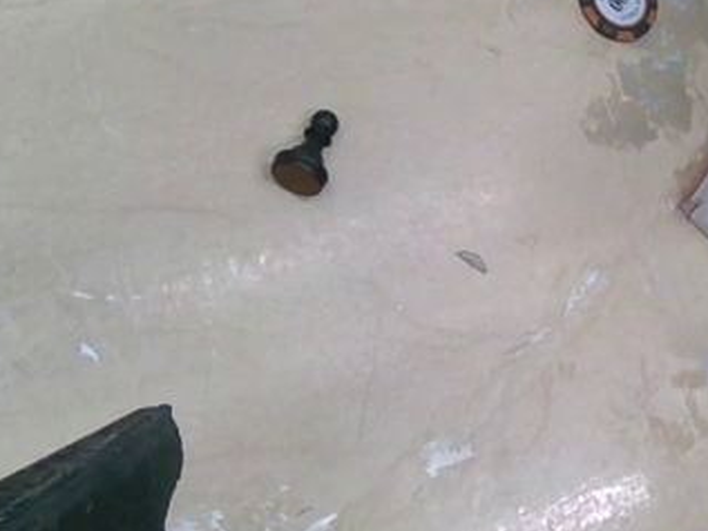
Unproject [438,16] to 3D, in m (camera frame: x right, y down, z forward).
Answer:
(0.036, -0.103, 0.397)

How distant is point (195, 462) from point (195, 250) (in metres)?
0.076

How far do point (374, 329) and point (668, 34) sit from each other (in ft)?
0.641

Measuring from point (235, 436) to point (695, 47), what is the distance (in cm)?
26.8

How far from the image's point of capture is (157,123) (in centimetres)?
36.3

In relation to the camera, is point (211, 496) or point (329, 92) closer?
point (211, 496)

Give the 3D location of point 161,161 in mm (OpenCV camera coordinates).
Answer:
(-67, -37, 362)

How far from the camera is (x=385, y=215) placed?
38.0 cm

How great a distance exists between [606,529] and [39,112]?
26.9 cm

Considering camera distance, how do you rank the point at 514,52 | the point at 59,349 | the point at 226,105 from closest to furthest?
1. the point at 59,349
2. the point at 226,105
3. the point at 514,52

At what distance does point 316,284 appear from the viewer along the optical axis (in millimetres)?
370

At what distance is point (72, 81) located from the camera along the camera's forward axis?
1.174 feet

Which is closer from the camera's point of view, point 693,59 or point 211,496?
point 211,496

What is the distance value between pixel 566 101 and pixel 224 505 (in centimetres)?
21.5

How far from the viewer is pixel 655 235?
41.0 cm

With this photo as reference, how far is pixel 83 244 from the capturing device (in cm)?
35.1

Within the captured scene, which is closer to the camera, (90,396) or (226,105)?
(90,396)

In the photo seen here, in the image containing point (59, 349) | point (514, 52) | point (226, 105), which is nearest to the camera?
point (59, 349)

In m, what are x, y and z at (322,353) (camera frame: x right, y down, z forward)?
(-0.010, 0.033, 0.367)

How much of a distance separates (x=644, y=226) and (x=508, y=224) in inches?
2.58

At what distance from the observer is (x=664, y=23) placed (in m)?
0.425

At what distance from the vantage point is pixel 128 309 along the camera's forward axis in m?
0.352

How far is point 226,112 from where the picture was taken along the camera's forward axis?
0.370 metres
